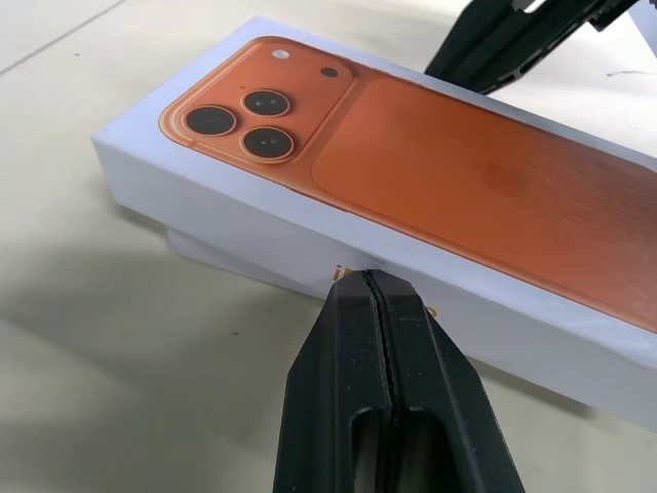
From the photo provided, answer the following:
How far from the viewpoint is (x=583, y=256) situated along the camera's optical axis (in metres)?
0.100

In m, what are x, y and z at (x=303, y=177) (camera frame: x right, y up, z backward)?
(-0.006, 0.018, -0.103)

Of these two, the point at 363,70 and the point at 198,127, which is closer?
the point at 198,127

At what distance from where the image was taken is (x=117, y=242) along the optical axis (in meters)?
0.135

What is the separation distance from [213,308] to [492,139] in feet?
0.343

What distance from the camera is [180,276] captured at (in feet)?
0.431

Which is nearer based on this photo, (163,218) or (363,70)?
(163,218)

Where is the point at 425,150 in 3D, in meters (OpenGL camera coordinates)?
(0.028, 0.029, -0.119)

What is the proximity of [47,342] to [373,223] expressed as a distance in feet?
0.317

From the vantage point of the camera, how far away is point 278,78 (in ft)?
0.429

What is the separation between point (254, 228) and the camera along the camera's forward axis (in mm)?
101

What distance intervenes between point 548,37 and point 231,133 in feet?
0.375

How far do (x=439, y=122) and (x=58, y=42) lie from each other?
0.679ft

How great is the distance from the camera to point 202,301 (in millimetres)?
128

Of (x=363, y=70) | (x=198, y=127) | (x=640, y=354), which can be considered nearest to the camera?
(x=640, y=354)

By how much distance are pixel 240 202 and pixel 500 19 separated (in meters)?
0.118

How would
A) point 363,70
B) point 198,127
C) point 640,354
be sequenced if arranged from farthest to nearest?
point 363,70, point 198,127, point 640,354

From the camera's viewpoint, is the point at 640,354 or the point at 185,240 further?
the point at 185,240

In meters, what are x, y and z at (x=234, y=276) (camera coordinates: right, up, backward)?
(-0.031, -0.009, -0.135)

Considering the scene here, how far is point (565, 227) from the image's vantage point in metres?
0.106

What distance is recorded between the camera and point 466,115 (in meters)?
0.136

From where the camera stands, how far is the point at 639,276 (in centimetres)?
9.9

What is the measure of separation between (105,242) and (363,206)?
91mm
